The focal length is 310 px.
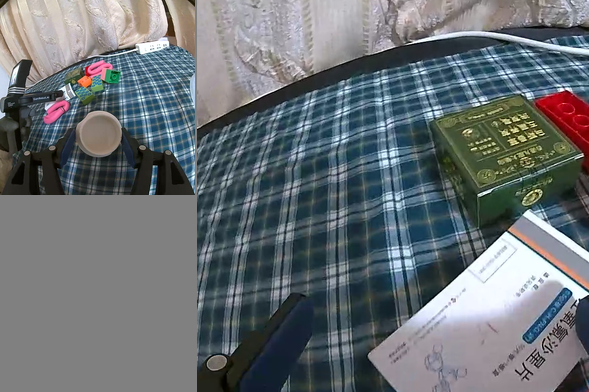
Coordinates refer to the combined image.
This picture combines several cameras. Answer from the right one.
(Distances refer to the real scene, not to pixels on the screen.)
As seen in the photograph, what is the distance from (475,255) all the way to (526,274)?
0.126 ft

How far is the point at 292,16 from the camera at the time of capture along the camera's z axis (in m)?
0.281

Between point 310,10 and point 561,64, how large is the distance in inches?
10.38

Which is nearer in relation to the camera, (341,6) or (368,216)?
(368,216)

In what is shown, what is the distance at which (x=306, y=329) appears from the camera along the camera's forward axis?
0.331ft

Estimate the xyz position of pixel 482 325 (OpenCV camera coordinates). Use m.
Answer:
(0.033, 0.050, 0.109)

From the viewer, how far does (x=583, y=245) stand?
0.138 metres

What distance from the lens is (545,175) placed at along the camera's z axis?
0.466 ft

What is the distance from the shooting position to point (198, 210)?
9.50 inches

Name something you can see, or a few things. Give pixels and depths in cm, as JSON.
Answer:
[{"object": "green box", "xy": [503, 161], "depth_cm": 14.8}, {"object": "white medicine box", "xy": [493, 347], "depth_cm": 10.2}]

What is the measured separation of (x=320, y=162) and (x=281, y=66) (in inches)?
7.12

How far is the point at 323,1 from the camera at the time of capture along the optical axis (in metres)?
0.272

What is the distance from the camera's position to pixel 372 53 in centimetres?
33.0

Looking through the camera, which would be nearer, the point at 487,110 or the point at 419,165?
the point at 487,110

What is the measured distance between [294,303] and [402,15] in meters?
0.305

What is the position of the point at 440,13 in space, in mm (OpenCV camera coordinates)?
(44, -195, 285)

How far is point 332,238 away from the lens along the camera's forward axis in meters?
0.184

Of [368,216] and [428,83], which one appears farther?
[428,83]
